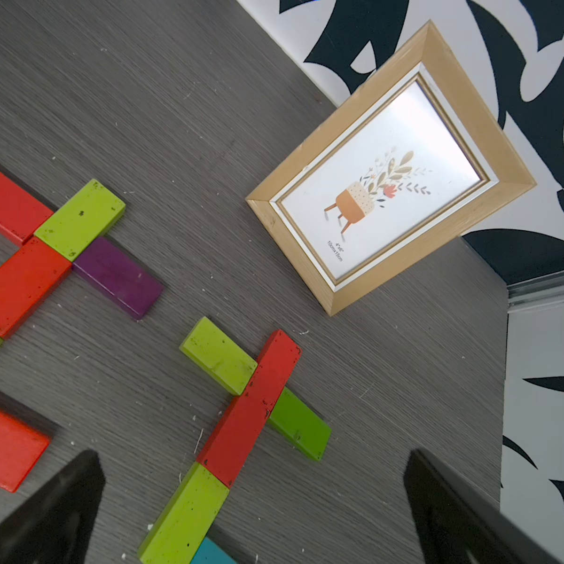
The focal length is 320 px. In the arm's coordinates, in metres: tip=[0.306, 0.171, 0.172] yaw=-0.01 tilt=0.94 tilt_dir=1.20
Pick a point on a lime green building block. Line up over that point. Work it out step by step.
Lime green building block: pixel (171, 543)
Going straight down, the gripper lands at: (165, 440)
Gap right in the image ~ 0.009 m
Gap up in the image ~ -0.055 m
Image right, in the arm's axes = (cos(yaw), sin(yaw)) = (cos(-0.01), sin(-0.01)) = (1.000, -0.010)
Image up, in the arm's axes = (-sin(yaw), cos(yaw)) = (0.010, 1.000)
Move = gap right * image right + gap up * image up = 0.009 * (1.000, -0.010) + (-0.055) * (0.010, 1.000) = (0.008, -0.055) m
Goal = tip + move = (0.306, 0.171) + (0.008, -0.055) = (0.314, 0.116) m
Length of the move = sqrt(0.008**2 + (-0.055)**2) = 0.056 m
Lined up to begin with (within 0.02 m)? 0.056 >= 0.02, so no
